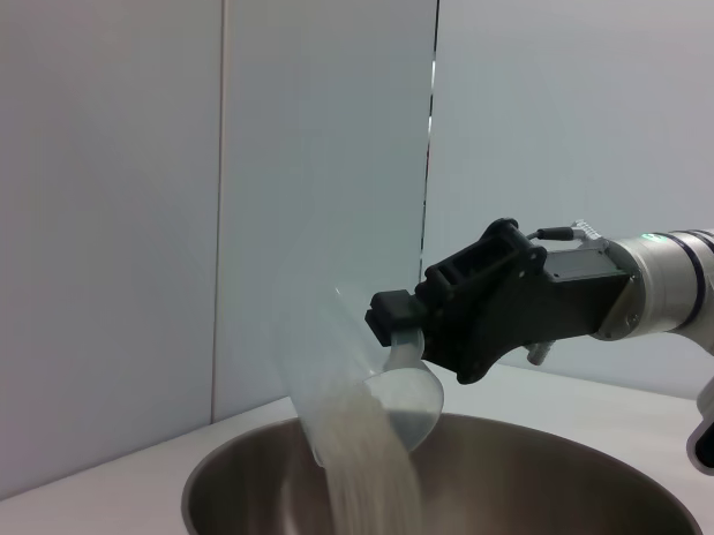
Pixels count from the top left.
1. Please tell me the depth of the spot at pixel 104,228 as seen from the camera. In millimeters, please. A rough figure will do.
513 mm
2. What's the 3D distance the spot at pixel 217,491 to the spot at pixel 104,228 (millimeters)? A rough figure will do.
261 mm
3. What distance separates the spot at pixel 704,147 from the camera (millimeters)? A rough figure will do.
788 mm
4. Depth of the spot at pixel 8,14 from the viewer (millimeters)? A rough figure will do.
438 mm
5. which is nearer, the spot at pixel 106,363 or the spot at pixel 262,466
the spot at pixel 262,466
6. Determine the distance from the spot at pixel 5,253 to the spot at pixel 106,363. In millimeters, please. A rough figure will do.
118 mm
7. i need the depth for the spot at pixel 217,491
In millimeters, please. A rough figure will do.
323 mm
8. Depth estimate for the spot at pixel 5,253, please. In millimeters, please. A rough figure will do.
452 mm
